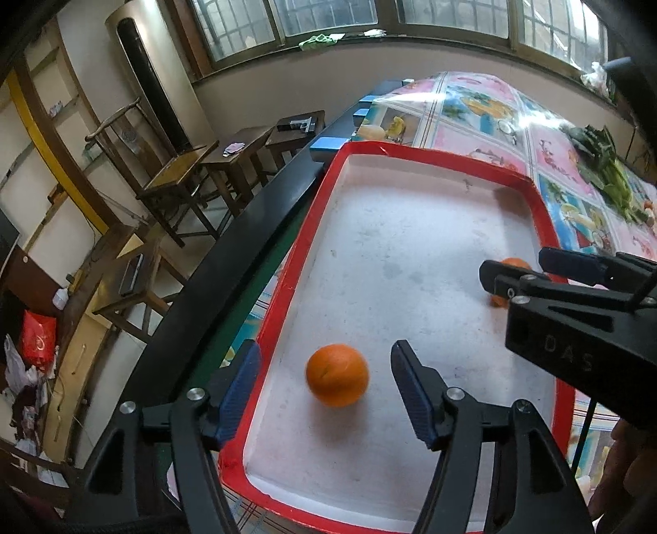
Q1. How wide must the gripper open to fit around the orange in centimetres? Digits only.
A1. 3.2

Q2. For this image, determine the depth of the orange. I need it in centimetres. Digits only.
A2. 11.5

Q3. From the camera, how far is the red-rimmed tray in centimetres? Digits only.
A3. 16.5

Q4. Straight-line distance, the orange at (337, 375) to the red-rimmed tray at (296, 263) in centimetres? Digits only.
A4. 7.9

